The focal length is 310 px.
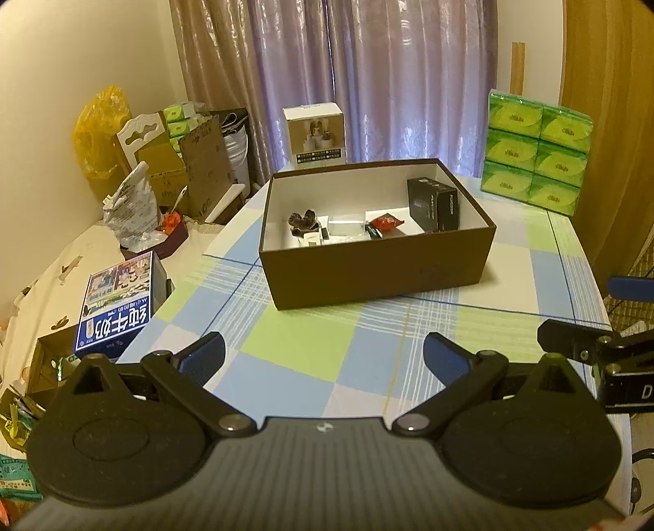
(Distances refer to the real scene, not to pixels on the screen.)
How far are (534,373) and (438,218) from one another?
0.46 metres

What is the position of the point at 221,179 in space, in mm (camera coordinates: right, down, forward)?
(-526, -416, 1461)

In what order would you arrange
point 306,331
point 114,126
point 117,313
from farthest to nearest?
point 114,126 → point 117,313 → point 306,331

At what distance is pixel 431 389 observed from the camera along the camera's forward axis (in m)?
0.34

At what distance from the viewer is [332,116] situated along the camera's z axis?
651mm

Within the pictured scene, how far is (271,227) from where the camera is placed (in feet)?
1.65

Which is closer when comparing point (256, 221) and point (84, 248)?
point (256, 221)

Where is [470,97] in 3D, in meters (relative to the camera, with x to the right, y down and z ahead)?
(0.714, -0.800, 1.218)

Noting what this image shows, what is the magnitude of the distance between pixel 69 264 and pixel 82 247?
134mm

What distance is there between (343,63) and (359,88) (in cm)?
16.0

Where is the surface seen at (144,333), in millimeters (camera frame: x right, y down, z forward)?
(-306, 123, 445)

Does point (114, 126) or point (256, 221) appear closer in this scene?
point (256, 221)

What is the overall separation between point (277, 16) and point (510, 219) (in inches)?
59.56

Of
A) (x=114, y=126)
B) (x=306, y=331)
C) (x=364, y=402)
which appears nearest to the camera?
(x=364, y=402)

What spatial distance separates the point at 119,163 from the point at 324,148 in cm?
119.3

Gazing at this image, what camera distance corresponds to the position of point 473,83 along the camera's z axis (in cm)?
116.3

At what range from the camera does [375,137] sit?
1.57 m

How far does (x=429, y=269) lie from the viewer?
435mm

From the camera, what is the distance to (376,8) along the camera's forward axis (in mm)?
1094

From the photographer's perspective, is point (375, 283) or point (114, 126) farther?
point (114, 126)

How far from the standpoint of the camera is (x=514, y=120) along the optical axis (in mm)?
539

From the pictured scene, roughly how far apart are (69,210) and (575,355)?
190.1 centimetres

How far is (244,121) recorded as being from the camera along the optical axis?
1.56 m
